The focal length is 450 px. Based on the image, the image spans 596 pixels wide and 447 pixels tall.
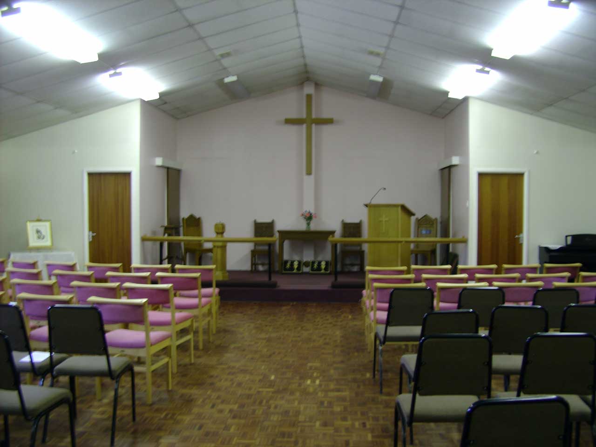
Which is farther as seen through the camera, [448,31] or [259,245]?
[259,245]

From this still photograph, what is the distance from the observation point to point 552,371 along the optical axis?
85.6 inches

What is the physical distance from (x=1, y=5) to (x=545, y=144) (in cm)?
791

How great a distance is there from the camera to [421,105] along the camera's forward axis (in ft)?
29.9

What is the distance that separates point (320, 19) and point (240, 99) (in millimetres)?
3813

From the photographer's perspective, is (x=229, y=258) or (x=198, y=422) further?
(x=229, y=258)

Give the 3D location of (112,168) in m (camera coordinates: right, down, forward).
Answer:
(-3.28, -0.97, 7.93)

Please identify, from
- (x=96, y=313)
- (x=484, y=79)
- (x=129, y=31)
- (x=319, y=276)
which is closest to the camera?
(x=96, y=313)

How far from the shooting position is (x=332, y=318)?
591 cm

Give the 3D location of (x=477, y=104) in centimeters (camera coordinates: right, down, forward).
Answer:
(312, -208, 777)

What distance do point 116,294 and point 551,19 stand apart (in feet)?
16.0

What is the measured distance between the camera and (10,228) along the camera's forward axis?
8.13 meters

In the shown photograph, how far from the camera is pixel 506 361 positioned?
2.83 meters

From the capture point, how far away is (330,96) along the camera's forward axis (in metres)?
9.89

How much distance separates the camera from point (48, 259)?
7.64 metres

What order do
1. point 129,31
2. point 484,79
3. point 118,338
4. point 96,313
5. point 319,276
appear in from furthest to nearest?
point 319,276 → point 484,79 → point 129,31 → point 118,338 → point 96,313

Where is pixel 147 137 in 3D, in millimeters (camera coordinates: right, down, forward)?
(-2792, -1601, 8289)

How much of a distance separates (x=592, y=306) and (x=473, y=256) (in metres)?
5.05

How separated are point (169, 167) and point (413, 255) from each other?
542cm

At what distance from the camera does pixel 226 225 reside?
32.7 ft

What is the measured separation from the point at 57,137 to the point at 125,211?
182cm

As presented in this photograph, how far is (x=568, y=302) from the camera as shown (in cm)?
340

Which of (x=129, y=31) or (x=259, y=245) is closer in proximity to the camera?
(x=129, y=31)
